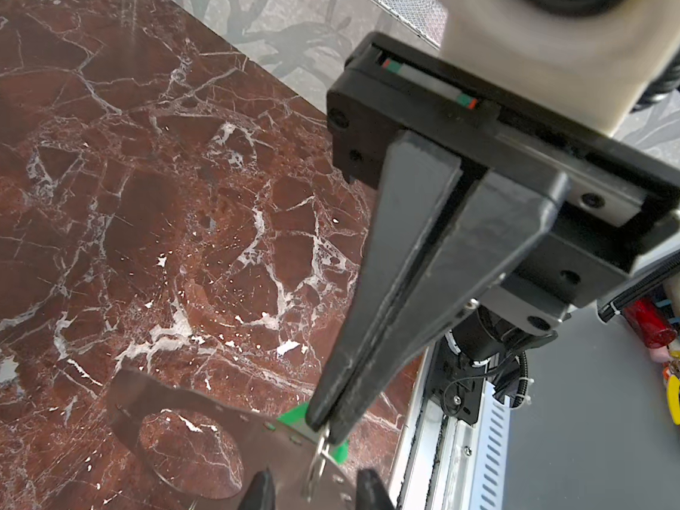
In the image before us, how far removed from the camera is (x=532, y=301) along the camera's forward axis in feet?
0.476

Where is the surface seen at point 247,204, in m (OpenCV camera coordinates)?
(-0.120, -0.060, 0.510)

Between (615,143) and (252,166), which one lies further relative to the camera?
(252,166)

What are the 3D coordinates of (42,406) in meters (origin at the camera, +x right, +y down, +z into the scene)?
(-0.237, 0.113, 0.302)

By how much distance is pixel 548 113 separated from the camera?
115mm

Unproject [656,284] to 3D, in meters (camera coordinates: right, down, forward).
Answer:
(0.506, 0.045, 0.677)

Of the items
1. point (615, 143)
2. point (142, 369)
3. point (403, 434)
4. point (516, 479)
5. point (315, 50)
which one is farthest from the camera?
point (315, 50)

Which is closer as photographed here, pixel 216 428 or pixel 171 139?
pixel 216 428

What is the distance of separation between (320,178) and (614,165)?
0.509 metres

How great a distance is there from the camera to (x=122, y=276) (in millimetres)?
387

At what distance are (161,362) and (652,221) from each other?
36.6 cm

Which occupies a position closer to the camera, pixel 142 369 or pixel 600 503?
pixel 142 369

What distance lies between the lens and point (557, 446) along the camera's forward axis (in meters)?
0.522

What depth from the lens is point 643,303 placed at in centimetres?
73.0

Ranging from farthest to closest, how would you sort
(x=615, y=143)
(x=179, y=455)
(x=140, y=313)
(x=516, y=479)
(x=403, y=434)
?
(x=516, y=479), (x=403, y=434), (x=140, y=313), (x=179, y=455), (x=615, y=143)

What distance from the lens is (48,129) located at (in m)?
0.437

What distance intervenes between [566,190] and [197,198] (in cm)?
44.2

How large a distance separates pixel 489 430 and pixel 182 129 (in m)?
0.527

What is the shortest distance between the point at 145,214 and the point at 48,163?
0.363 feet

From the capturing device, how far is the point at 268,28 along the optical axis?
0.715 metres

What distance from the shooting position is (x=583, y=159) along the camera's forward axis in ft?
0.376

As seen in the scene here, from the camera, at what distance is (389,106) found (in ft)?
0.382
